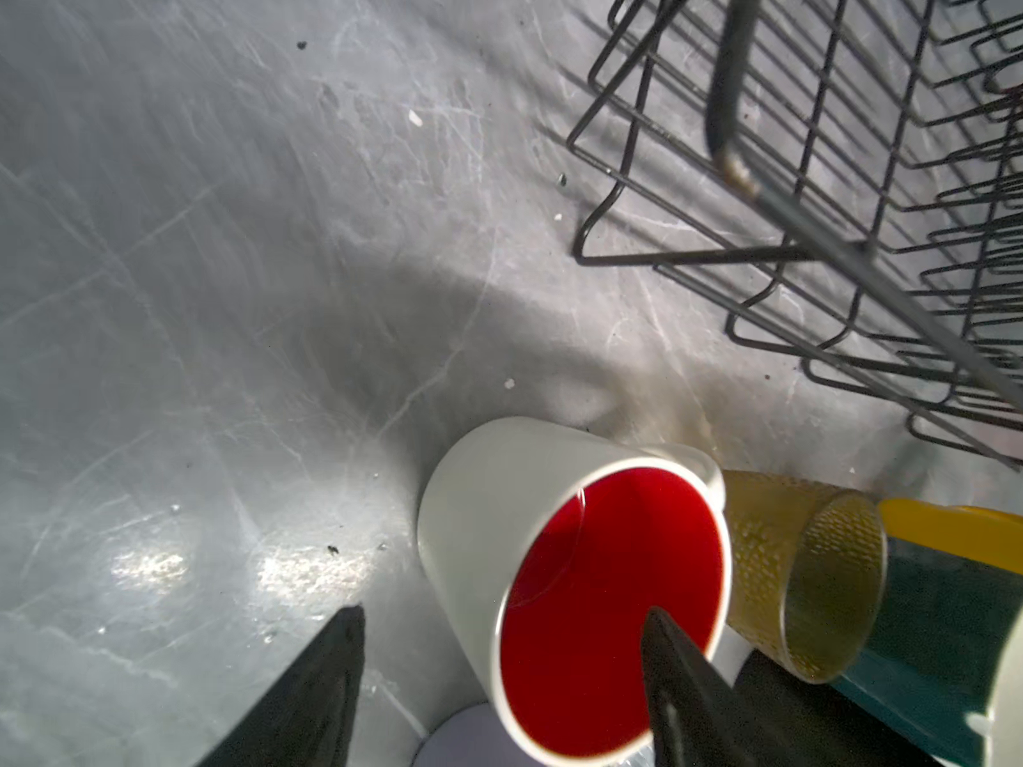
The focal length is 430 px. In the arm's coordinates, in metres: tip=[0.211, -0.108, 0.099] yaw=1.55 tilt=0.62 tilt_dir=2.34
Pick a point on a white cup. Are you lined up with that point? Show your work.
White cup: pixel (573, 531)
Going straight down, the gripper lands at: (475, 606)
Error right in the image ≈ 0.075 m
Error up in the image ≈ -0.014 m, after correcting for the viewing angle (in raw pixels, the point is above the landing spot)
Image right, in the arm's axes = (cos(yaw), sin(yaw)) = (cos(1.55), sin(1.55)) = (0.021, 1.000)
Image up, in the arm's axes = (-sin(yaw), cos(yaw)) = (-1.000, 0.021)
Move = error right × image right + error up × image up = 0.075 × (0.021, 1.000) + (-0.014) × (-1.000, 0.021) = (0.016, 0.075) m
Target = tip + move = (0.211, -0.108) + (0.016, 0.075) = (0.227, -0.033) m
Length of the move = √(0.016² + 0.075²) = 0.077 m
Lined up (within 0.02 m)? 0.077 ≥ 0.02, so no
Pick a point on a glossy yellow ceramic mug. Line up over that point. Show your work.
Glossy yellow ceramic mug: pixel (999, 539)
Going straight down, the gripper lands at: (475, 606)
Error right in the image ≈ 0.342 m
Error up in the image ≈ -0.041 m, after correcting for the viewing angle (in raw pixels, the point is above the landing spot)
Image right, in the arm's axes = (cos(yaw), sin(yaw)) = (cos(1.55), sin(1.55)) = (0.021, 1.000)
Image up, in the arm's axes = (-sin(yaw), cos(yaw)) = (-1.000, 0.021)
Move = error right × image right + error up × image up = 0.342 × (0.021, 1.000) + (-0.041) × (-1.000, 0.021) = (0.048, 0.341) m
Target = tip + move = (0.211, -0.108) + (0.048, 0.341) = (0.259, 0.233) m
Length of the move = √(0.048² + 0.341²) = 0.344 m
Lined up to begin with (within 0.02 m)? 0.344 ≥ 0.02, so no
